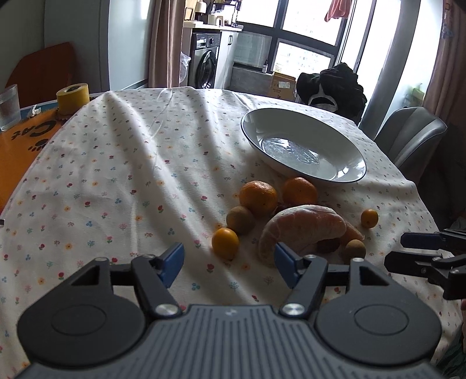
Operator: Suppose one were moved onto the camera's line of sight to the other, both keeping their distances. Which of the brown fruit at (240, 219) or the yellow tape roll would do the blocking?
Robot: the brown fruit
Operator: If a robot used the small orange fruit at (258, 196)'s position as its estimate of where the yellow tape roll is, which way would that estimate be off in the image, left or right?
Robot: right
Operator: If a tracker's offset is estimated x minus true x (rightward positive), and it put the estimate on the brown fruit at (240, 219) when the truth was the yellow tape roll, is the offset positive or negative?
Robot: positive
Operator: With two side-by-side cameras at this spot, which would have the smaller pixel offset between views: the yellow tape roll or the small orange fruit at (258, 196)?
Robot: the yellow tape roll
